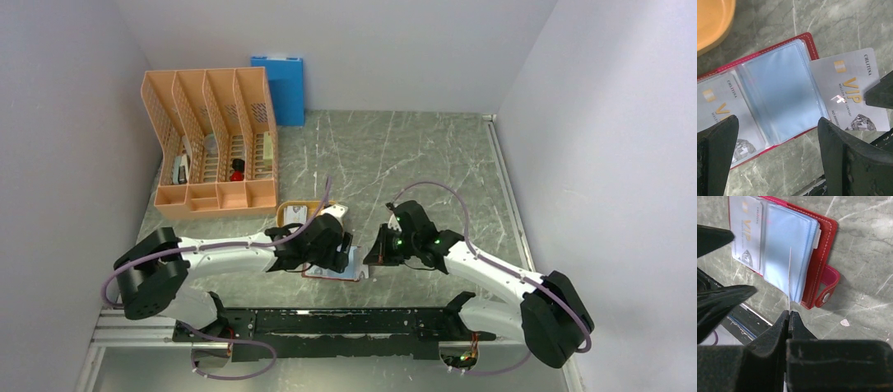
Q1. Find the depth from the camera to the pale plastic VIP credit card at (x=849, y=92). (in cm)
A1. 16.0 centimeters

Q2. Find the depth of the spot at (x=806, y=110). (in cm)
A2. 19.3 centimeters

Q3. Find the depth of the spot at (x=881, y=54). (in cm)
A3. 22.2 centimeters

